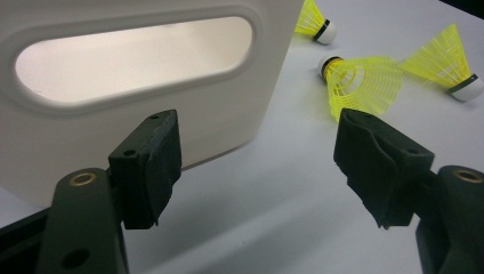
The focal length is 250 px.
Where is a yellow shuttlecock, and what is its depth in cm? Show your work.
Pixel: (437, 64)
Edges: (426, 43), (469, 99)
Size in pixels = sqrt((469 - 426)^2 + (99 - 43)^2) = 71 px
True size ≈ 7.8 cm
Distance from the camera = focal length * true size / size in pixels = 250 * 7.8 / 71 = 27.5 cm
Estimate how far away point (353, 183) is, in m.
0.095
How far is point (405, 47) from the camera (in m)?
0.356
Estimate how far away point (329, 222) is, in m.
0.165
